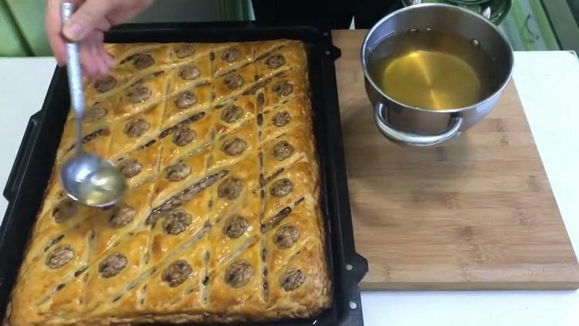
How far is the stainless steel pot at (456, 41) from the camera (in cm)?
88.3
